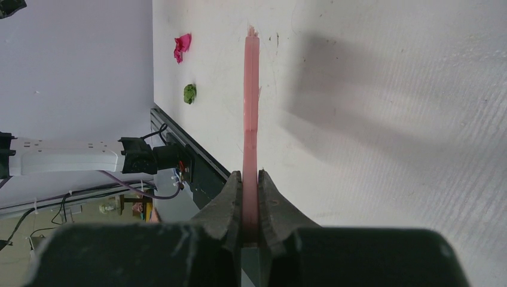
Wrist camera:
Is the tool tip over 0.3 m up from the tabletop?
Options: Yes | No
No
